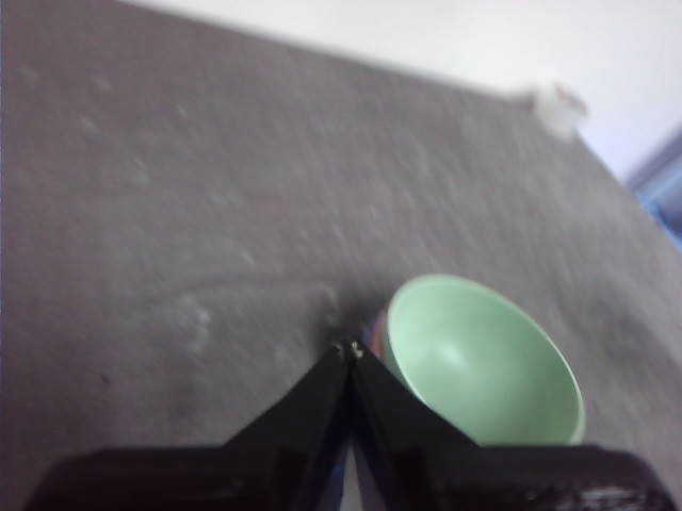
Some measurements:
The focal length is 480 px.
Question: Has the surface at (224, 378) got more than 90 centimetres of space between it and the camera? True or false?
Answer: false

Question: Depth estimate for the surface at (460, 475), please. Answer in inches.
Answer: 2.1 inches

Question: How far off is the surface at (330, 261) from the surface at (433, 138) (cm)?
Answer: 36.3 centimetres

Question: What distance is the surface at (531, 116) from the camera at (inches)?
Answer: 40.5 inches

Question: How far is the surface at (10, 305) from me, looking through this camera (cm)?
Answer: 33.1 centimetres

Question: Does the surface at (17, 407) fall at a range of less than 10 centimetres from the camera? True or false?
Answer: false

